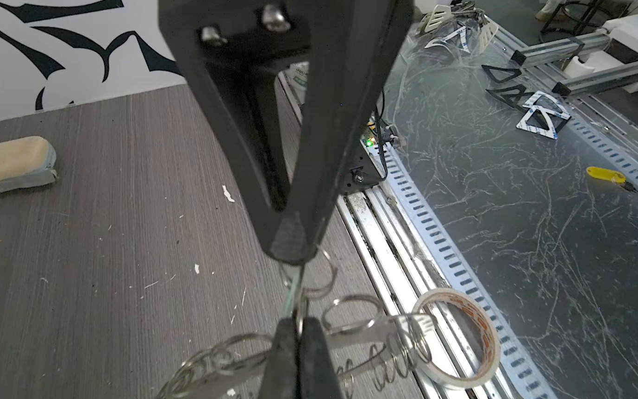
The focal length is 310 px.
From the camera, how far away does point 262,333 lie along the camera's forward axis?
1.219 feet

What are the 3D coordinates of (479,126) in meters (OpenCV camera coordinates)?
(0.290, -0.127, 0.576)

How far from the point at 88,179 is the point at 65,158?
6.7 cm

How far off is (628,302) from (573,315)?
0.255ft

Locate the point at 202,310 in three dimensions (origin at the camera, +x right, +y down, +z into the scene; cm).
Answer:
(-14.2, 12.2, 38.2)

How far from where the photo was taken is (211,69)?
3.26 inches

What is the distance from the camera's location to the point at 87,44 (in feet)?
1.737

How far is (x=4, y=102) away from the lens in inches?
21.62

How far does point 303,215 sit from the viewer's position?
84mm

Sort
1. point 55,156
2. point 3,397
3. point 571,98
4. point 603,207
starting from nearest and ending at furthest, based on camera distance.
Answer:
point 3,397
point 55,156
point 603,207
point 571,98

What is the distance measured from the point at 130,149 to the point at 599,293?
2.291 feet

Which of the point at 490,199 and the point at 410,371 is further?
the point at 490,199

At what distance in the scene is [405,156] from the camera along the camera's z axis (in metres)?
0.530

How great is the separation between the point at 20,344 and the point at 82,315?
0.064 meters

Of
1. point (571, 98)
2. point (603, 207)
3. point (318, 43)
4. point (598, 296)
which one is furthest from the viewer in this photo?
point (571, 98)

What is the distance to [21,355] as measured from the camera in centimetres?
34.3

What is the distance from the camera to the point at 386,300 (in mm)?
407

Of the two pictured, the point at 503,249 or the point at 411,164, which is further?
the point at 411,164

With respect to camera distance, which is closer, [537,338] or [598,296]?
[537,338]

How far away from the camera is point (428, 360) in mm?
359

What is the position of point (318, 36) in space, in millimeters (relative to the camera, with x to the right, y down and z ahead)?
(0, -33, 64)

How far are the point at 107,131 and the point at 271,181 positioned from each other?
1.857 feet

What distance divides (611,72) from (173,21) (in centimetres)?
88.3
